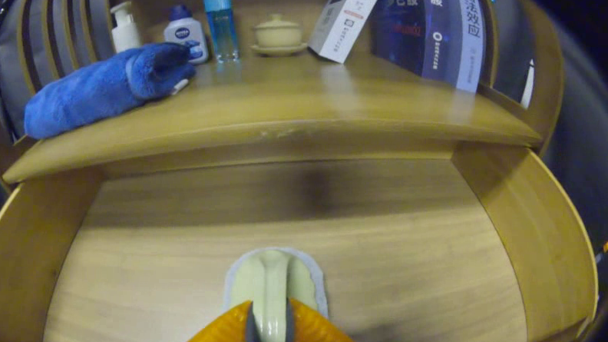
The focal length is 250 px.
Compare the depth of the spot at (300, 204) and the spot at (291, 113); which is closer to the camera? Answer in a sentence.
The spot at (291, 113) is closer to the camera.
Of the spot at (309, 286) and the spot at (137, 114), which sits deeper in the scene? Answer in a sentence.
The spot at (137, 114) sits farther back.
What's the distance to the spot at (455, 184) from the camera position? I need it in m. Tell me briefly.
Depth: 0.284 m.
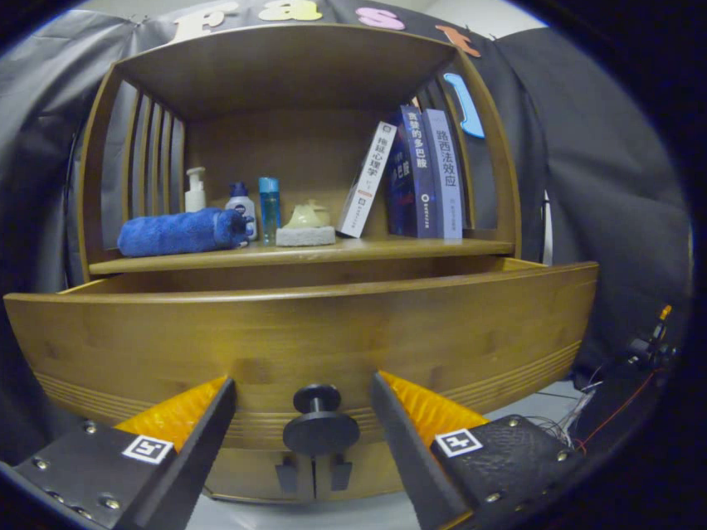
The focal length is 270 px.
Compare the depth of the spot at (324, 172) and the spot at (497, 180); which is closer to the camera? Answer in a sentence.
The spot at (497, 180) is closer to the camera.
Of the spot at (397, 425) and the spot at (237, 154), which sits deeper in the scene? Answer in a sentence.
The spot at (237, 154) sits farther back.
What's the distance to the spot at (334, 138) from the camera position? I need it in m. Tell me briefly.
Depth: 0.590 m.
